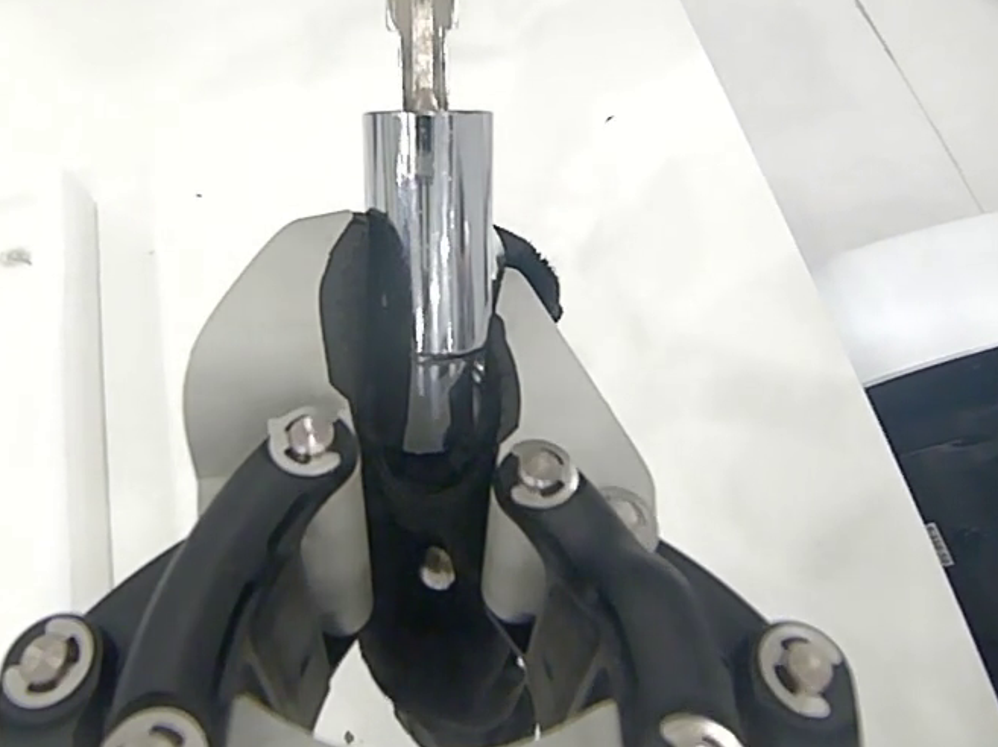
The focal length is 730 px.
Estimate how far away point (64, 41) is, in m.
0.497
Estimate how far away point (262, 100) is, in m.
0.472
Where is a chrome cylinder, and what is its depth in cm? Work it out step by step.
Position in the image: (427, 164)
Edge pixels: (427, 113), (439, 448)
Size in pixels = sqrt((439 - 427)**2 + (448 - 113)**2) = 335 px
Real size ~ 5.1 cm
Depth = focal length * real size / size in pixels = 730 * 5.1 / 335 = 11.1 cm
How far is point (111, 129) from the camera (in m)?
0.465
